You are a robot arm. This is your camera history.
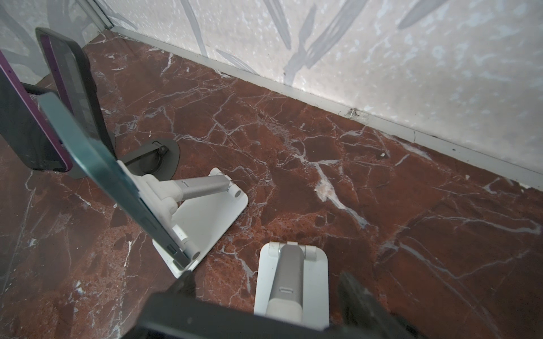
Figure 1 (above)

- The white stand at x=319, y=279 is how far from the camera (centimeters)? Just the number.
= 17.6
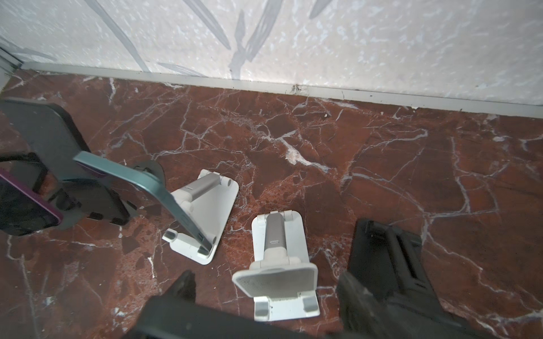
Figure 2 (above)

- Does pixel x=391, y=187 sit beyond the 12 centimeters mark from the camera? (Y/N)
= Y
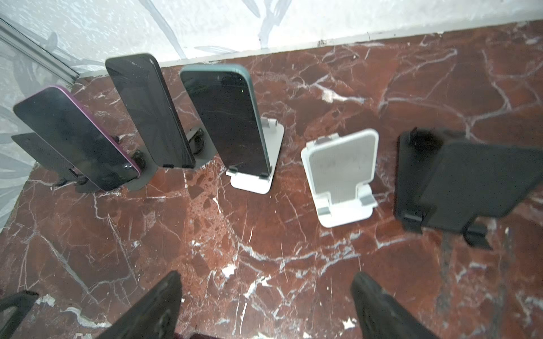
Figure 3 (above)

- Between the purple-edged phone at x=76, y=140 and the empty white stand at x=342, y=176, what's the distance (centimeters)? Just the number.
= 35.6
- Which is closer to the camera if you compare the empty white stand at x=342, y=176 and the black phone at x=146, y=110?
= empty white stand
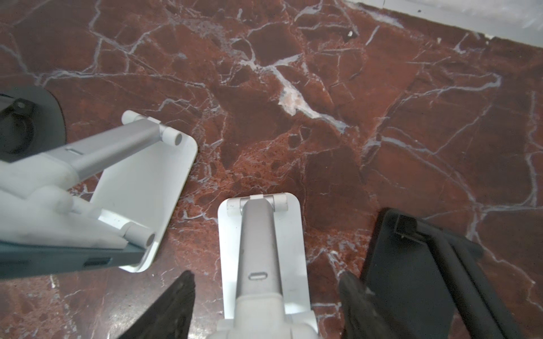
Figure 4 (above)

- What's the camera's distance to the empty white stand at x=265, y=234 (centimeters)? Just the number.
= 11.3
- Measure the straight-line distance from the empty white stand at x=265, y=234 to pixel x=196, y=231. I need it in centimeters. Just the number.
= 7.7
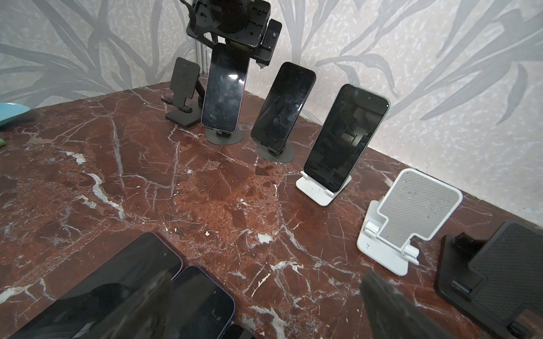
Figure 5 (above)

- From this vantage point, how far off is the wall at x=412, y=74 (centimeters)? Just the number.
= 41.2
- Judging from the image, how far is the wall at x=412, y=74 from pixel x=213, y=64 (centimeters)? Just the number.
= 41.9
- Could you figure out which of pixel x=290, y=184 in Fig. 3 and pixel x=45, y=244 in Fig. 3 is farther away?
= pixel x=45, y=244 in Fig. 3
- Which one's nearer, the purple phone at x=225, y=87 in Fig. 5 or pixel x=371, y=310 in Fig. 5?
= pixel x=371, y=310 in Fig. 5
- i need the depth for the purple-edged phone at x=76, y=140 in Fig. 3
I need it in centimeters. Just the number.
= 26.9
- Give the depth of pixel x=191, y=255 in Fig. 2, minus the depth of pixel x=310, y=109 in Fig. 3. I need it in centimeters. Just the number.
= -6.3
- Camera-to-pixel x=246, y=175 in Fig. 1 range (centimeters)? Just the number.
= 24.7
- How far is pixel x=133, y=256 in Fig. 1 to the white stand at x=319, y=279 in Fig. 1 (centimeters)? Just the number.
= 21.3
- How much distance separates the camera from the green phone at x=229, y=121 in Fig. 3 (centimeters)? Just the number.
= 20.1
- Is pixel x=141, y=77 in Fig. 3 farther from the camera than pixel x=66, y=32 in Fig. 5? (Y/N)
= N
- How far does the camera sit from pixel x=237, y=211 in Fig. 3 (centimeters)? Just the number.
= 29.3
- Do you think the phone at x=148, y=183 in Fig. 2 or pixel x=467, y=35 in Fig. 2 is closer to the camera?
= phone at x=148, y=183 in Fig. 2
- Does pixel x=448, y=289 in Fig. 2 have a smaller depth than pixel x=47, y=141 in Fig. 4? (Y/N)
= N
